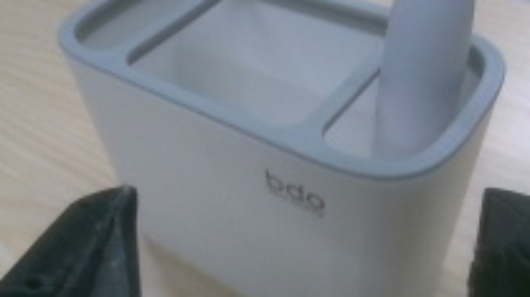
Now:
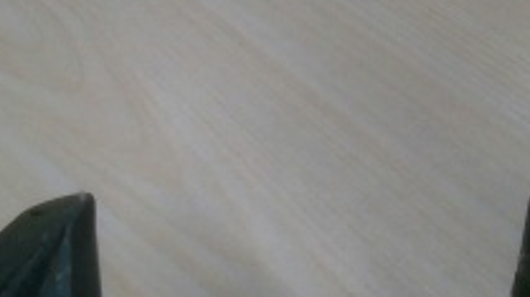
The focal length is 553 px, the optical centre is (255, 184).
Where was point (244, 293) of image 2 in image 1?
out of view
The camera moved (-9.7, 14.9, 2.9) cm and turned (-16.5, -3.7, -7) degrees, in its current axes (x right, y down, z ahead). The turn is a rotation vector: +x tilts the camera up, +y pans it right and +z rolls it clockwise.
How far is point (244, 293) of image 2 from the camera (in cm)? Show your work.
Match in image 1: out of view, so can't triangulate
Depth ≈ 13.3 cm
